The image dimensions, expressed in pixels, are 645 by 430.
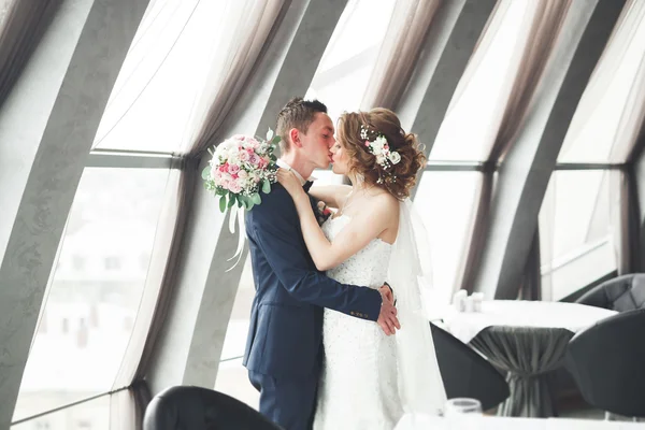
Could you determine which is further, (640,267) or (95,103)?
(640,267)

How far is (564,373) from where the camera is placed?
6793mm

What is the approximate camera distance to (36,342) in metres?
4.21

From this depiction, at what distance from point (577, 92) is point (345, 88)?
2441 mm

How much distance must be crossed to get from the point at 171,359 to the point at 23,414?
36.2 inches

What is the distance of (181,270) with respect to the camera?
4742 mm

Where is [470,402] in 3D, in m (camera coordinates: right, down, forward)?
(0.40, 0.50, 2.02)

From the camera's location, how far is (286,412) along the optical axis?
9.87 ft

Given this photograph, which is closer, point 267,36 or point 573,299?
point 267,36

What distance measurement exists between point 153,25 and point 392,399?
227 cm

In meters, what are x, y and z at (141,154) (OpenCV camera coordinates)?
(-1.05, -0.35, 4.36)

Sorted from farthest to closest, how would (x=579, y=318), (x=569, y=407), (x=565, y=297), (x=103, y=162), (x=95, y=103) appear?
(x=565, y=297) > (x=569, y=407) > (x=579, y=318) > (x=103, y=162) > (x=95, y=103)

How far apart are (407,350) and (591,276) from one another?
6.12m

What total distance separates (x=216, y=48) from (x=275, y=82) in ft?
1.35

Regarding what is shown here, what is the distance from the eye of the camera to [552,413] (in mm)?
5422

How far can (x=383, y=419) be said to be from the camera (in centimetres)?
308

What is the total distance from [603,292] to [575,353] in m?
2.16

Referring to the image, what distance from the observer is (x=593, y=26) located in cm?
672

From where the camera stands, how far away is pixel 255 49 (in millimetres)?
4410

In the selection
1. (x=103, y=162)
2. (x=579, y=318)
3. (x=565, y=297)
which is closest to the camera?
(x=103, y=162)

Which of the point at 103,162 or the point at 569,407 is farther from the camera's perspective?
the point at 569,407

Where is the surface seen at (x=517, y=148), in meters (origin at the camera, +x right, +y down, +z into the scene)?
(1.85, -0.63, 7.13)

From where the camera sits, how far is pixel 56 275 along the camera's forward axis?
4195 mm
